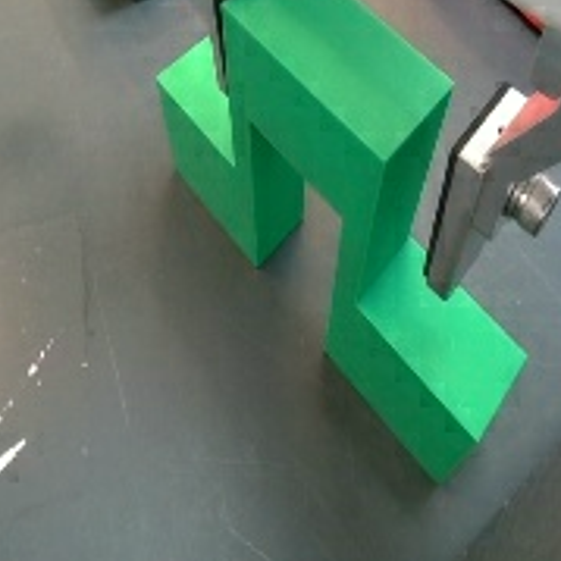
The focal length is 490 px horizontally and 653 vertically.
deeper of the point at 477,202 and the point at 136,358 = the point at 136,358
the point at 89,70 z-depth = 267 millimeters
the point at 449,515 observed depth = 181 millimeters
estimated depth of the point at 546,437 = 191 millimeters
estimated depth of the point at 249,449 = 191 millimeters
